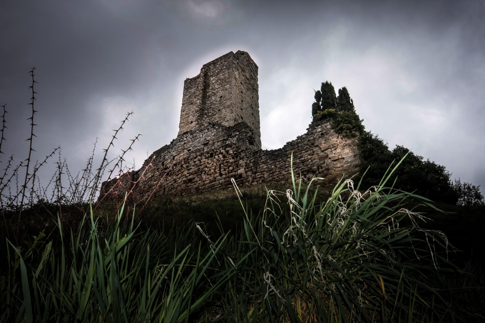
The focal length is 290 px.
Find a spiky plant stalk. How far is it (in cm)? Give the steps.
Location: (30, 145)
Edges: (17, 231), (34, 67)
Span in the image = √((34 − 17)² + (231 − 67)²) = 165 px
Physical span ≈ 95.0 cm
Distance from the camera = focal length × physical span / span in the image = 290 × 95.0 / 165 = 167.0 cm
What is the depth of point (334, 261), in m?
1.426
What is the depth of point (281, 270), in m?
1.448
